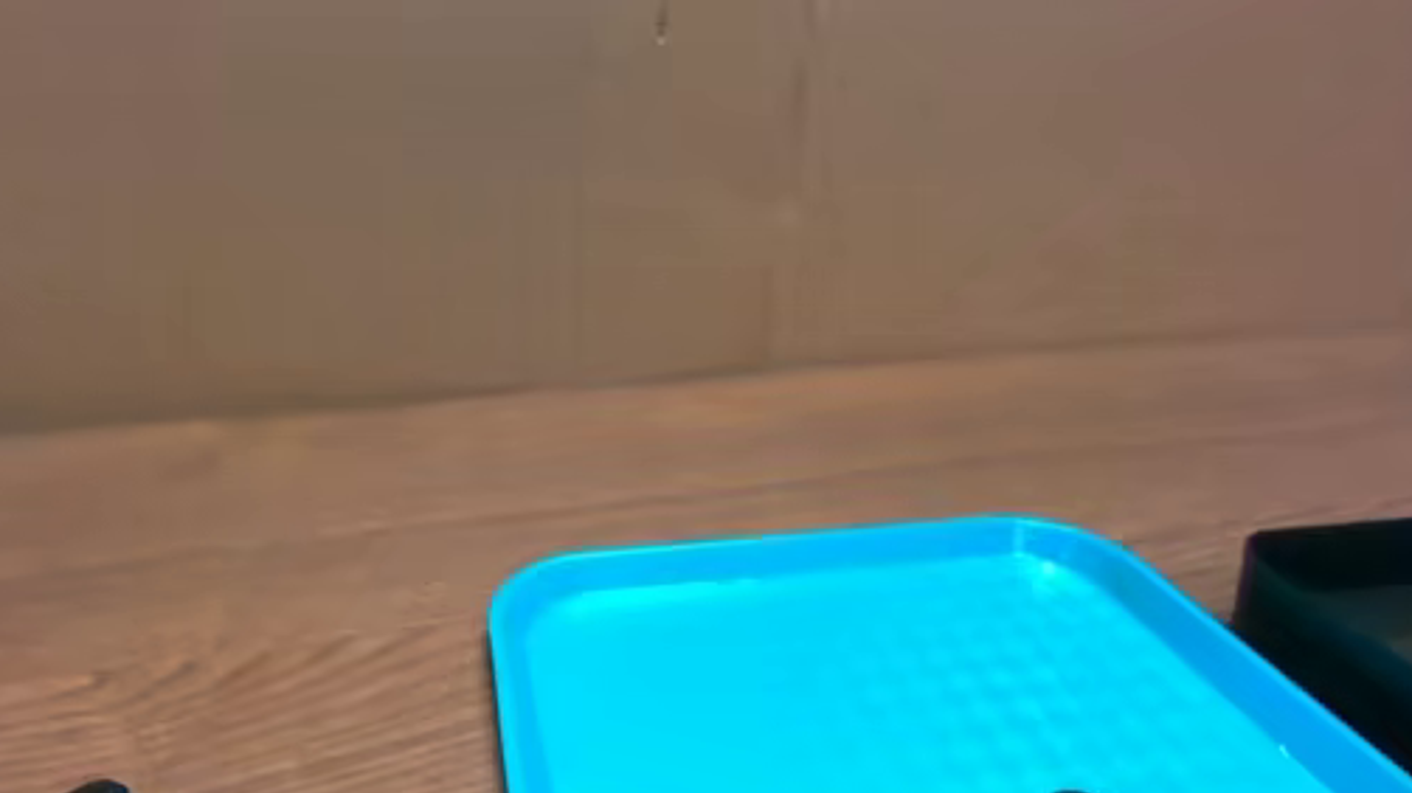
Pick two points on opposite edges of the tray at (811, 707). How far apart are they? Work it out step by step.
Physical span ~ 30.3 cm
Edge pixels: (507, 783), (1370, 749)
Span in pixels = sqrt((1370 - 507)**2 + (783 - 749)**2) = 864 px
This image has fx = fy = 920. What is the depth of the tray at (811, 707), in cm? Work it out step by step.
Depth = focal length * physical span / span in pixels = 920 * 30.3 / 864 = 32.3 cm
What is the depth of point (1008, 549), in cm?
44.7
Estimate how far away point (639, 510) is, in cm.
49.0
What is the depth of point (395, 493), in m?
0.501
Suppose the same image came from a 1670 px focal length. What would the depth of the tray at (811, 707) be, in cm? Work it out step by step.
Depth = focal length * physical span / span in pixels = 1670 * 30.3 / 864 = 58.6 cm
